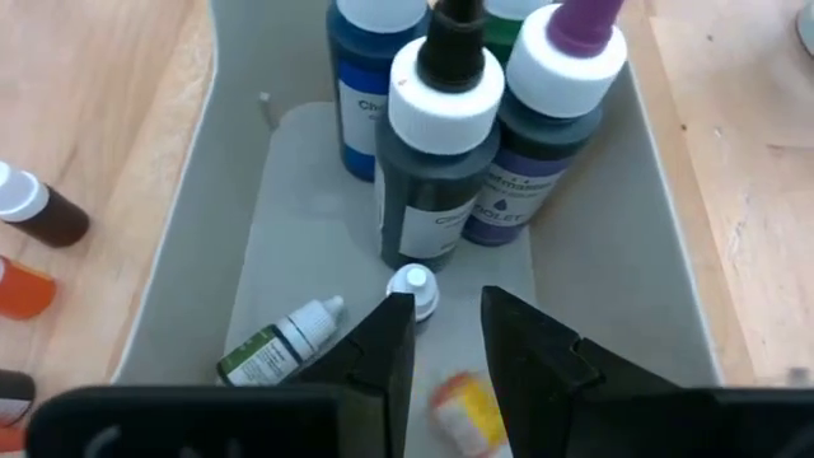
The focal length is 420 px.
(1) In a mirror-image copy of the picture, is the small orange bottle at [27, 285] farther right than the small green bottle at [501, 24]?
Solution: yes
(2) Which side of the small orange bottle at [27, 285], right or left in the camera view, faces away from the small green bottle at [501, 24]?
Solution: left
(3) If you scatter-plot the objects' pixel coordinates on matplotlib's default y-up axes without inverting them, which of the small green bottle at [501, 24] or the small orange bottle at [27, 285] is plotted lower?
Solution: the small green bottle
